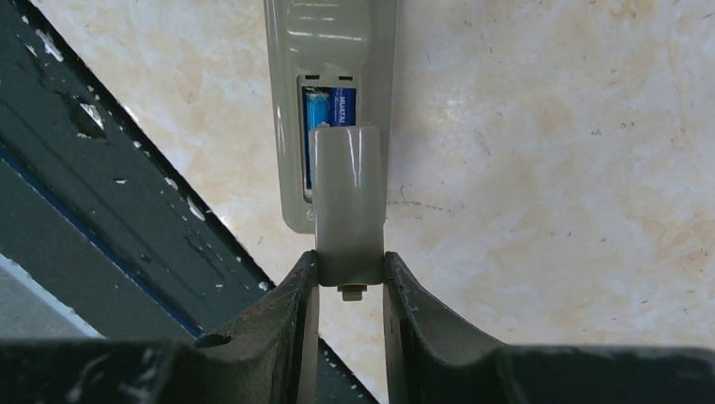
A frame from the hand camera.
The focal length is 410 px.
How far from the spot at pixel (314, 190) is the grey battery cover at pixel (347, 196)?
about 1.2 cm
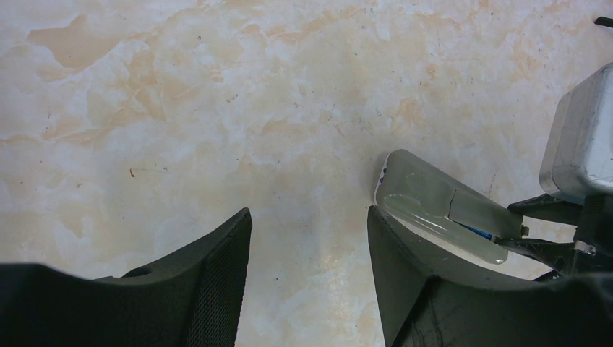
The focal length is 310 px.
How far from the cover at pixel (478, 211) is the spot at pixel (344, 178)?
about 10.8 cm
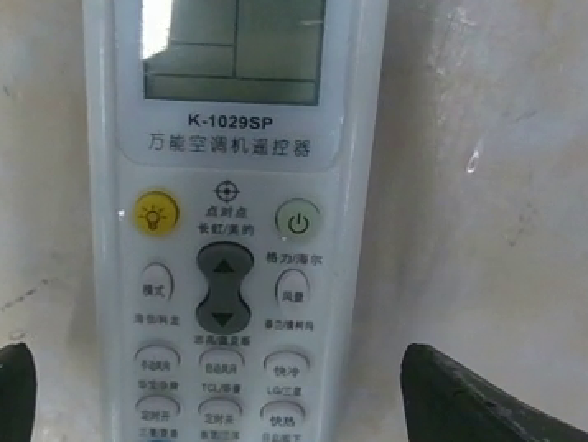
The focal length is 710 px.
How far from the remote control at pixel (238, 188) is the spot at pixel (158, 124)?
about 1.7 cm
